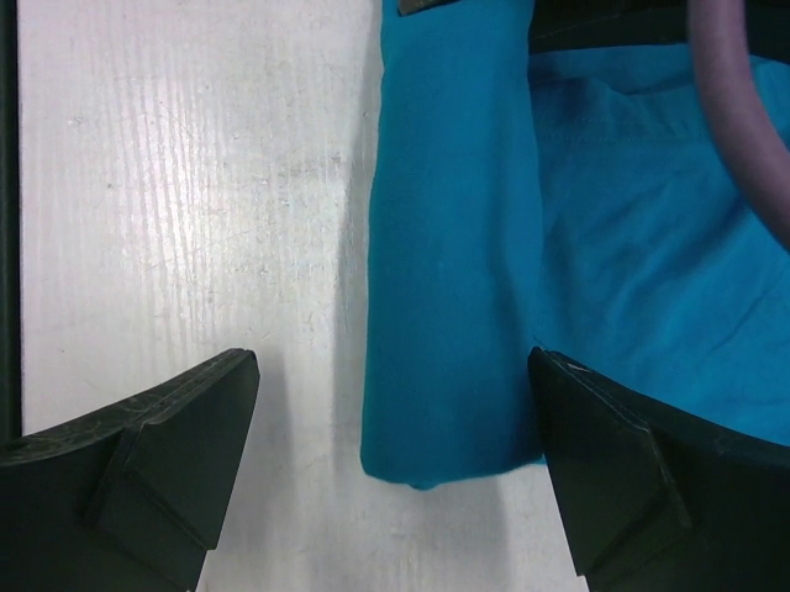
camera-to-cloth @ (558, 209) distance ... 18 cm
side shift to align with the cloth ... 7 cm to the right
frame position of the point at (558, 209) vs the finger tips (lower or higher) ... higher
